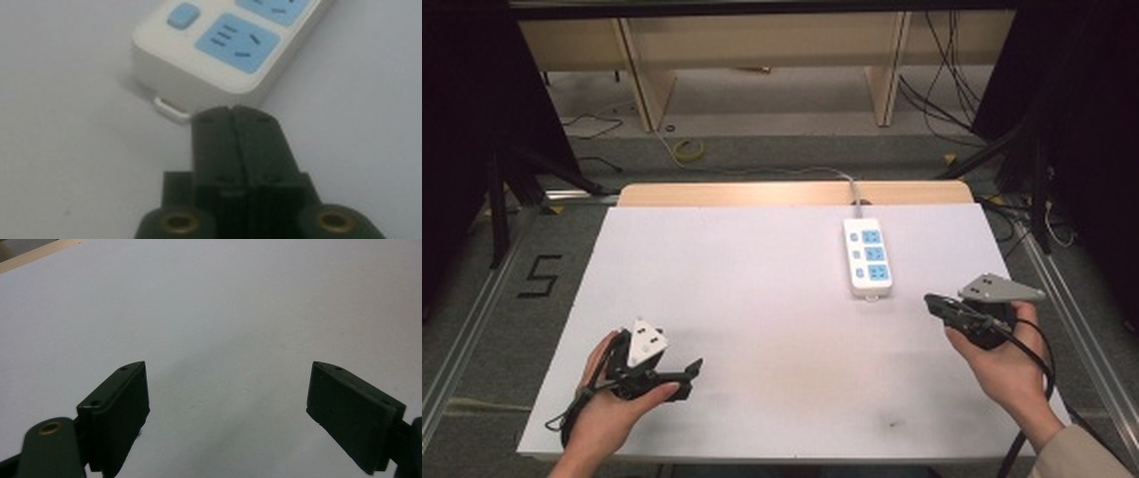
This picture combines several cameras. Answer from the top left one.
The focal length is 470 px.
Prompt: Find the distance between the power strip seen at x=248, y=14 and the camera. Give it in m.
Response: About 0.257 metres from the camera.

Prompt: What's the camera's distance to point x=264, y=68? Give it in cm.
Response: 23.3 centimetres or so.

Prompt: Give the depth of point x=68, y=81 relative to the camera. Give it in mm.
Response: The camera is 252 millimetres from point x=68, y=81.

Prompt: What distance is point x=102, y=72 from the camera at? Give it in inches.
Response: 10.2 inches or so.

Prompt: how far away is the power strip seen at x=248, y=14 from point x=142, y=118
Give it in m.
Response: Estimated: 0.081 metres.

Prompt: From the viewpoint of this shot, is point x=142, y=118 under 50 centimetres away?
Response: yes

